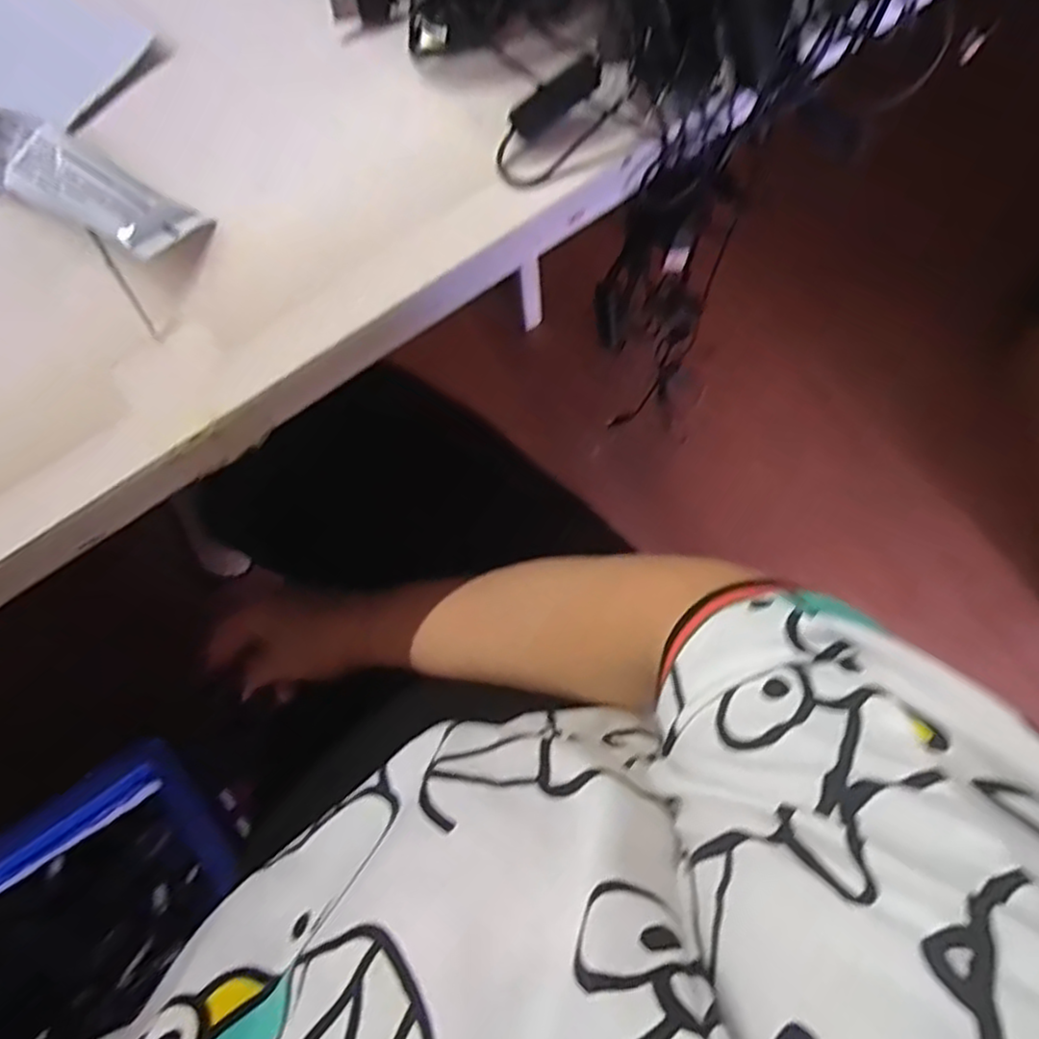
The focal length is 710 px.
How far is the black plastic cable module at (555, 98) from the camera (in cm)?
31.4
